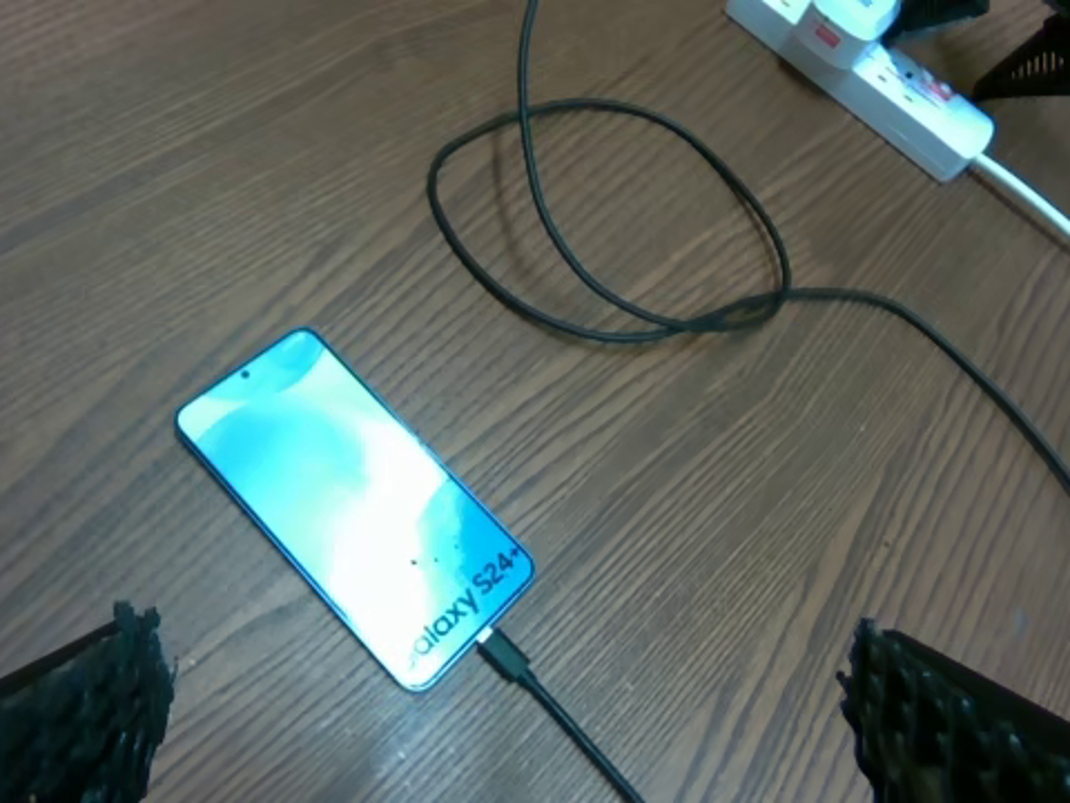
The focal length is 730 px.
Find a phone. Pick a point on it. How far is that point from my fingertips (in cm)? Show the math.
Where the fingertips would meet: at (507, 659), depth: about 9.5 cm
Phone: at (371, 516), depth: about 30.9 cm
Forward = object depth - fingertip depth = 30.9 - 9.5 = 21.4 cm
Right of the fingertips: about -6.0 cm
Down from the fingertips: about 1.4 cm
Straight-line distance = sqrt(forward^2 + right^2 + down^2) = sqrt(21.4^2 + (-6.0)^2 + 1.4^2) = 22.3 cm
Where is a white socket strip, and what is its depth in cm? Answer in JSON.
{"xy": [906, 103], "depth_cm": 48.8}
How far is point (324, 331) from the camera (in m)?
0.35
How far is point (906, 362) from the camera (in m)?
0.42
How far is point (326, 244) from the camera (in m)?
0.37
